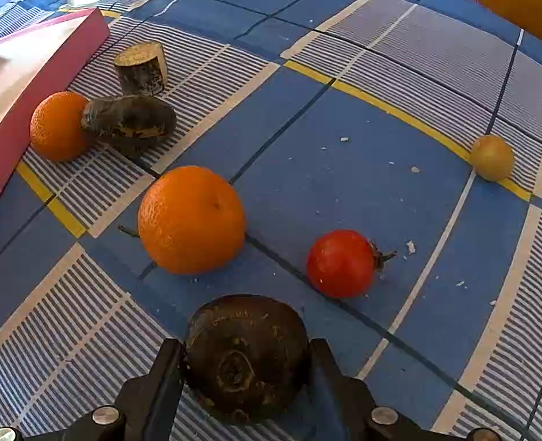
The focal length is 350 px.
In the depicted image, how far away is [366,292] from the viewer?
0.136 meters

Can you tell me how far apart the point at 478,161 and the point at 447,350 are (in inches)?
3.72

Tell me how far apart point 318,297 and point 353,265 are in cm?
2.3

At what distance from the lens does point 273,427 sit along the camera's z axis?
4.36 inches

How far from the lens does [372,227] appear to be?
150 millimetres

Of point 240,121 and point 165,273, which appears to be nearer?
point 165,273

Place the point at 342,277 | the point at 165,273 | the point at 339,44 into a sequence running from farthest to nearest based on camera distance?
1. the point at 339,44
2. the point at 165,273
3. the point at 342,277

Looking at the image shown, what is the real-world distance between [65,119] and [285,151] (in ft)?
0.381

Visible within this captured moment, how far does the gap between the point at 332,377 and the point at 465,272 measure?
0.279 feet

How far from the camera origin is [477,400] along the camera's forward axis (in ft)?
0.358

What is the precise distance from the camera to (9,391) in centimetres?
11.4

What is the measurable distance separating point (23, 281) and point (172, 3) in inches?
10.21

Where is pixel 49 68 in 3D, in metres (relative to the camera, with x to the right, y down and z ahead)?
(-0.148, -0.109, 0.192)

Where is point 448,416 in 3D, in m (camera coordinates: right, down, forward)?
(0.070, 0.072, 0.108)

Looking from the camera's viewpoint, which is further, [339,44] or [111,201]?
[339,44]

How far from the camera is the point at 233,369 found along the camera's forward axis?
10.0cm

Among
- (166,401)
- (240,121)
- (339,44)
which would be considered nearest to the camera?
(166,401)

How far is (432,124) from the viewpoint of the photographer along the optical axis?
0.179 m

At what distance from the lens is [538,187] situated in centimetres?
15.5

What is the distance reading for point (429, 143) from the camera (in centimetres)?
17.3

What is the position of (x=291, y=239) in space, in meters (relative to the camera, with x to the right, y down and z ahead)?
(0.009, 0.008, 0.150)

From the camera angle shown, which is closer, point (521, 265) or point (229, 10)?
point (521, 265)

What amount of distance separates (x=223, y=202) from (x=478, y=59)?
0.729 feet
